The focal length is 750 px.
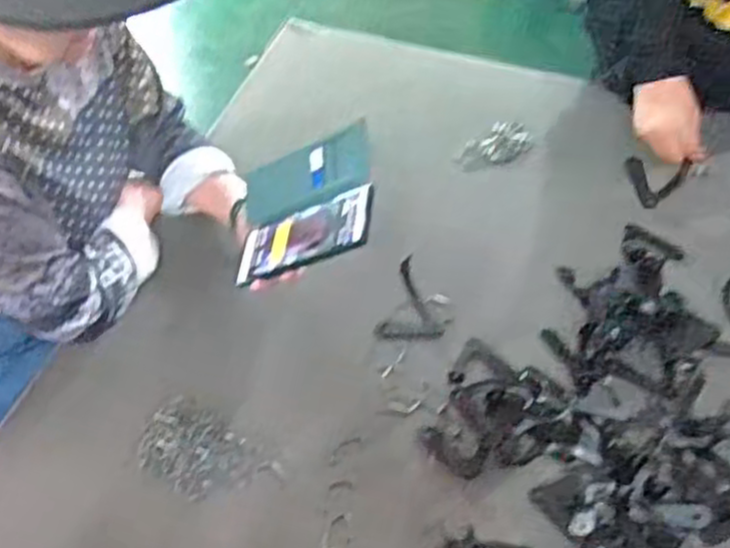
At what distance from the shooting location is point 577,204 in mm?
1006

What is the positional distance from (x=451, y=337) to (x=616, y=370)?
0.579 ft

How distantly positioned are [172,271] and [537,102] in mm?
602

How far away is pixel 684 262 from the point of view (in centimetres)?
94.0

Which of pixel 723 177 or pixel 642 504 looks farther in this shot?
pixel 723 177

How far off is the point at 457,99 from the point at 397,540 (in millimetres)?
716

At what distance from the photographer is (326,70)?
1191 mm

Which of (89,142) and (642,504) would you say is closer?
(642,504)

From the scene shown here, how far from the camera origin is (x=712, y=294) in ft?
2.965

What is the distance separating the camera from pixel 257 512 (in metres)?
0.714

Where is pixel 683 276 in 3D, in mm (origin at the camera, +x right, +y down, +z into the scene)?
(378, 5, 937)

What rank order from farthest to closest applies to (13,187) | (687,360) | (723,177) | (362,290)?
(723,177) → (362,290) → (687,360) → (13,187)

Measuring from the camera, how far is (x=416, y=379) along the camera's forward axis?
0.813 metres

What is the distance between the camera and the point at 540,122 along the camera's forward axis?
1.116m

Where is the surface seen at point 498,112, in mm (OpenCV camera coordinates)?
(193, -236, 1149)

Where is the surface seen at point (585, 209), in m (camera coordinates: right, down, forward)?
(0.280, -0.080, 1.001)

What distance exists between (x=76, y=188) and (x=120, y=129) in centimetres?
11.6

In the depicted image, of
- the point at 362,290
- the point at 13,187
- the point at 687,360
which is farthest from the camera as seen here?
the point at 362,290

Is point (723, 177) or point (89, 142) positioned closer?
point (89, 142)

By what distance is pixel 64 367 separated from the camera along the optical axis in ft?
2.618

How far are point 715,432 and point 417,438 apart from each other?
0.293m

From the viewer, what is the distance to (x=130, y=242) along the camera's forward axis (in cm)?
89.3

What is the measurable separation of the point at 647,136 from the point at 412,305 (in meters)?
0.363
